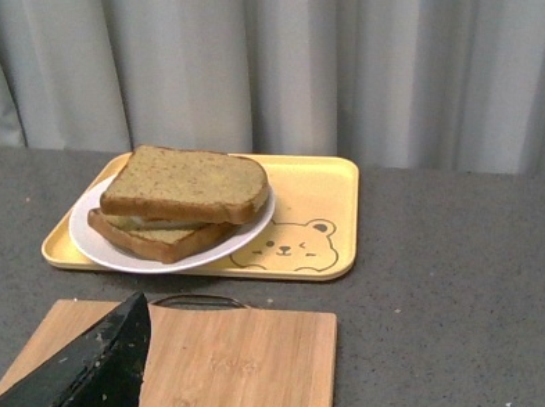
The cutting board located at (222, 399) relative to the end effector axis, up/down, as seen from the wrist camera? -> Go 24.7 centimeters down.
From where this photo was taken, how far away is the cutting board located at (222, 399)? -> About 37.7 centimeters.
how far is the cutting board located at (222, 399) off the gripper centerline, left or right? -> Roughly 7.5 centimeters left for the cutting board located at (222, 399).
